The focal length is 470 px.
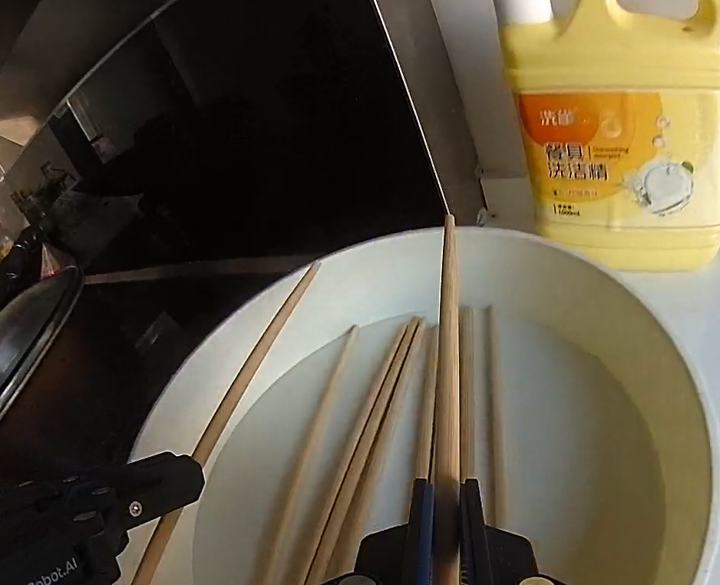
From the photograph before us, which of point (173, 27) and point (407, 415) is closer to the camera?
point (407, 415)

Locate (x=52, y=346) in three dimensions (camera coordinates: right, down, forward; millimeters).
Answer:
(-186, 21, 239)

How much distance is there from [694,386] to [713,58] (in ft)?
0.60

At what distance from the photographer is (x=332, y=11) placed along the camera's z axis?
0.28 m

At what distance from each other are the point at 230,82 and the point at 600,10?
276 mm

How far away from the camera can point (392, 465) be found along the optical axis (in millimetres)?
231

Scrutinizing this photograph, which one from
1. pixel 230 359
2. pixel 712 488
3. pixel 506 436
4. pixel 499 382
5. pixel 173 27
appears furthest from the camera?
pixel 173 27

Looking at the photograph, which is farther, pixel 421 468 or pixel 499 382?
pixel 499 382

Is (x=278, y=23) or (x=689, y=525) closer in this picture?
(x=689, y=525)

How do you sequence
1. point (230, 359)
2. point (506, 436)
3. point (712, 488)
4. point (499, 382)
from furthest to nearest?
point (230, 359) → point (499, 382) → point (506, 436) → point (712, 488)

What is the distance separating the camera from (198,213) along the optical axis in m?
0.51

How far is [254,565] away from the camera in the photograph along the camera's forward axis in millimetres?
217

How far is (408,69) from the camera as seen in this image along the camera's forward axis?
0.30 meters

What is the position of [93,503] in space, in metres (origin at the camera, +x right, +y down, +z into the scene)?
(-0.088, 0.060, 0.122)

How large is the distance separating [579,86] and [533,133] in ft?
0.14

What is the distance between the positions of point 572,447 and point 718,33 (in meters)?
0.24

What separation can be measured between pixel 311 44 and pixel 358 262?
16.2 cm

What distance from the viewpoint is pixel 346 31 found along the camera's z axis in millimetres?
283

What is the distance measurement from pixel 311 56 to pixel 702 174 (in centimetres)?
26.7

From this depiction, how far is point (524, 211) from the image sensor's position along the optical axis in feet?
1.28

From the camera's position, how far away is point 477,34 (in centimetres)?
31.7

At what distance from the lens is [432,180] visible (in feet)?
1.11

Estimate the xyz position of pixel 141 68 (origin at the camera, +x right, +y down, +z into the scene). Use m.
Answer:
(-0.215, -0.223, 0.386)
